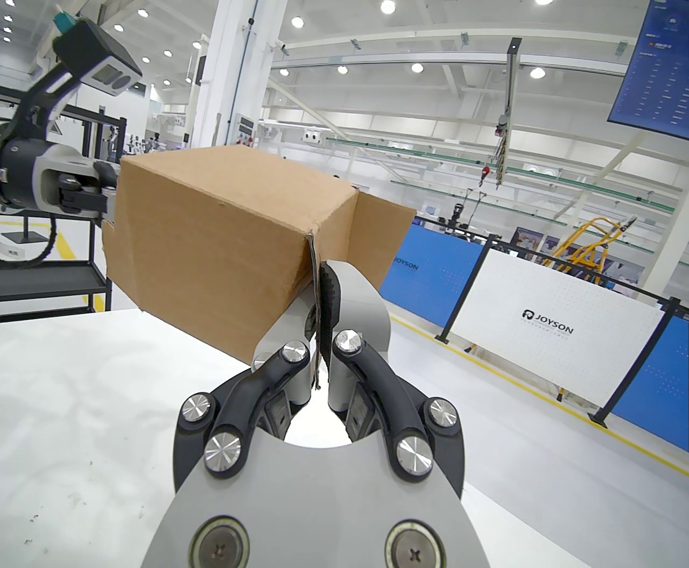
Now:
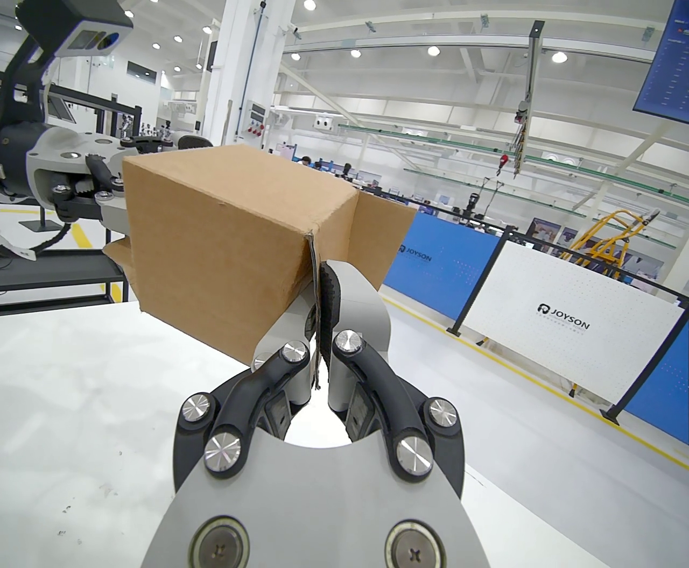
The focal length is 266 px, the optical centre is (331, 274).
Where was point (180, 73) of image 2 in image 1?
[169, 86]
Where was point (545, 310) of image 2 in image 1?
[529, 315]
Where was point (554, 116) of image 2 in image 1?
[533, 129]
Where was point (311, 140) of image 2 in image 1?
[300, 152]
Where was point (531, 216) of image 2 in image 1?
[514, 225]
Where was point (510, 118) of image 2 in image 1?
[491, 131]
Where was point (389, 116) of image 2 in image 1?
[376, 130]
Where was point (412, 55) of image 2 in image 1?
[396, 72]
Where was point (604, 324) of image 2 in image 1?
[588, 328]
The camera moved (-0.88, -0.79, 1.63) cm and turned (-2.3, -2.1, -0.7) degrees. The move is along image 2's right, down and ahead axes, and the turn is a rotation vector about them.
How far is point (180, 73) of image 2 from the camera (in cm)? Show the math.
Same point in image 1: (169, 86)
Lens distortion: small
With the camera's turn undone = (169, 86) rotated by (2.3, 2.1, 0.7) degrees = (180, 72)
Disparity in y = 72 - 73 = -1 px, too small to triangulate
Estimated depth ≈ 528.5 cm
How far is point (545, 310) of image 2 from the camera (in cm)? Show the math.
Same point in image 1: (529, 315)
Lens distortion: too large to triangulate
Estimated depth ≈ 216.8 cm
